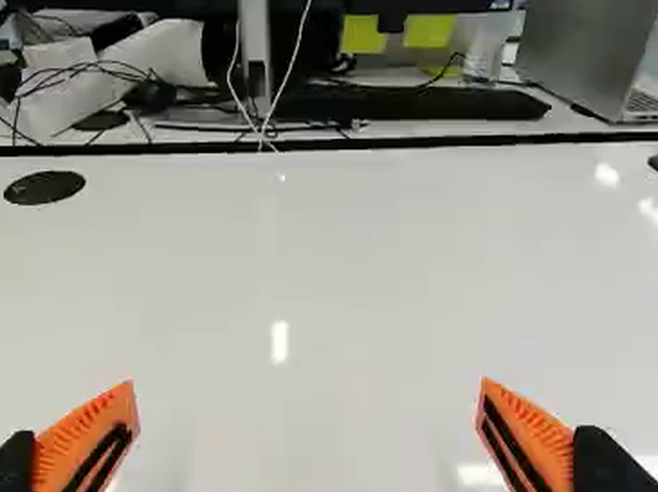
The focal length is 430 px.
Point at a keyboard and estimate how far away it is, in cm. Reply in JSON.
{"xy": [343, 103], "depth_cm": 67.7}
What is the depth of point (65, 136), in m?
0.626
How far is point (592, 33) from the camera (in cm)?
67.7
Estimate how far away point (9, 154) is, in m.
0.595
